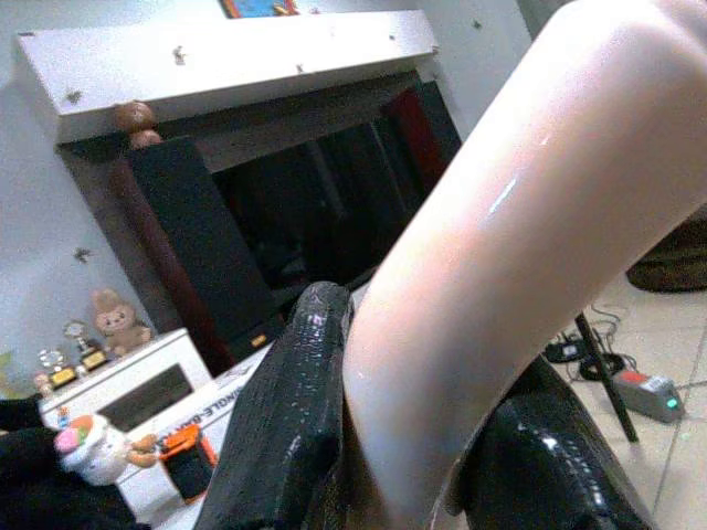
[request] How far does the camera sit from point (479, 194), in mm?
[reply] The distance between the camera and point (479, 194) comes out to 58 millimeters.
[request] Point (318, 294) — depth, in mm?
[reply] The distance between the lens and point (318, 294) is 87 millimeters.
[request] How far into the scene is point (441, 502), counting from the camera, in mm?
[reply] Seen from the camera, point (441, 502) lies at a depth of 64 millimeters.
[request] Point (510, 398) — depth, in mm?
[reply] From the viewpoint of this photo, point (510, 398) is 62 millimeters away.
